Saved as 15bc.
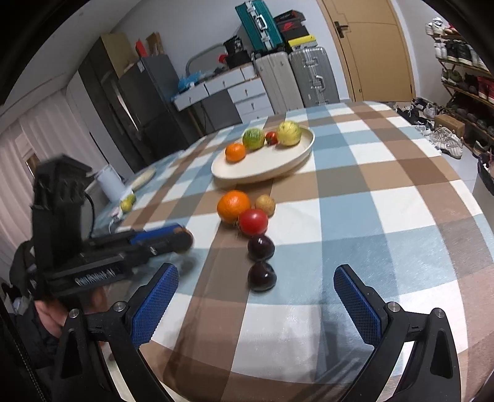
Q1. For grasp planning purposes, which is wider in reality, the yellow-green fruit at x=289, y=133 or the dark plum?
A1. the yellow-green fruit

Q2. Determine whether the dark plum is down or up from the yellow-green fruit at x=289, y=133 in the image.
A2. down

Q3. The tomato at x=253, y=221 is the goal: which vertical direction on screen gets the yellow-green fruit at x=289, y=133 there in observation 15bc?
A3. down

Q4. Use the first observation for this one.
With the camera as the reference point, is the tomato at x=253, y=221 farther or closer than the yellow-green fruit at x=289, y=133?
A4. closer

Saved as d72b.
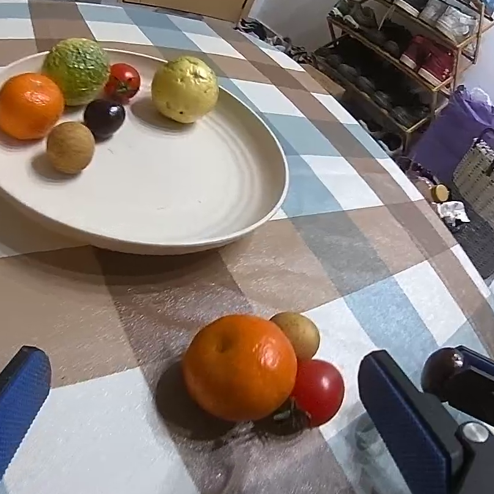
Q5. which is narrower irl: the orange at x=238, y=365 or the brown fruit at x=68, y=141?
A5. the brown fruit

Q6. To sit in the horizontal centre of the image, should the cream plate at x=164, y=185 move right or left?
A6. right

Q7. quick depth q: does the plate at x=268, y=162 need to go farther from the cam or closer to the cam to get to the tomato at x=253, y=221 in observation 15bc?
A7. closer

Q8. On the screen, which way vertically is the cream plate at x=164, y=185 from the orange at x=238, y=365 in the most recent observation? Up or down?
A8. up

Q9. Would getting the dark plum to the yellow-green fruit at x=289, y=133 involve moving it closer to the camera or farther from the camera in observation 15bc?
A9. farther

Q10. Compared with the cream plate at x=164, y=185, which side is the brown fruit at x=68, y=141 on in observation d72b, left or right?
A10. left

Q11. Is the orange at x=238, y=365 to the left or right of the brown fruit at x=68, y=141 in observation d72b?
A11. right

